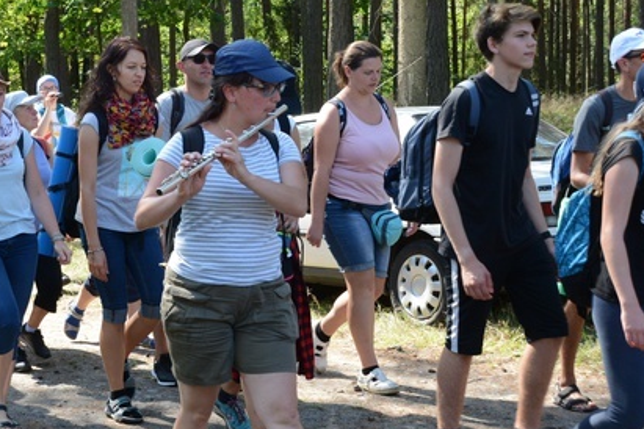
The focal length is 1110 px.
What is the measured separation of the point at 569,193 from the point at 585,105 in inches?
20.1

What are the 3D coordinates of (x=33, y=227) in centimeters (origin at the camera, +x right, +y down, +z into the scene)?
(-153, 7, 579)

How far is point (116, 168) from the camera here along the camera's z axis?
19.6 ft

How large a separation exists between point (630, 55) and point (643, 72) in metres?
1.87

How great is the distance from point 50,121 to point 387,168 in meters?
5.16

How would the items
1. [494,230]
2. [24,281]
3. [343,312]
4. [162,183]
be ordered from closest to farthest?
[162,183] → [494,230] → [24,281] → [343,312]

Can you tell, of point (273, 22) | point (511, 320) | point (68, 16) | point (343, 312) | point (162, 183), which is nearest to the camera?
point (162, 183)

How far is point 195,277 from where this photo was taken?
4.07 m

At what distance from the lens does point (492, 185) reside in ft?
15.9

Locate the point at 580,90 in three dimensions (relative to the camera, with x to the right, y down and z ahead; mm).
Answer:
(8567, -4149, 37722)

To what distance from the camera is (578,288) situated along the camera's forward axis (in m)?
4.62

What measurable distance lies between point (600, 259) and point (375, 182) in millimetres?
2125

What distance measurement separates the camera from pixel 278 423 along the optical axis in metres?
3.88

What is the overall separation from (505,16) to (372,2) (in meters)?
26.9

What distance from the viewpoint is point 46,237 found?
281 inches

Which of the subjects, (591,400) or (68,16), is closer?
(591,400)

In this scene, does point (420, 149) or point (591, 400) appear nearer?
point (420, 149)

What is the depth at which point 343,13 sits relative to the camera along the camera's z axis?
58.7 feet

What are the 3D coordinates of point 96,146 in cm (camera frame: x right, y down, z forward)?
(-120, -36, 583)

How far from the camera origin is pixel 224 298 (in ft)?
13.3

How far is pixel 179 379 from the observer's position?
4147 mm

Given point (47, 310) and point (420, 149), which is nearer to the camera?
point (420, 149)

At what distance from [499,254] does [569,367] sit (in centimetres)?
196
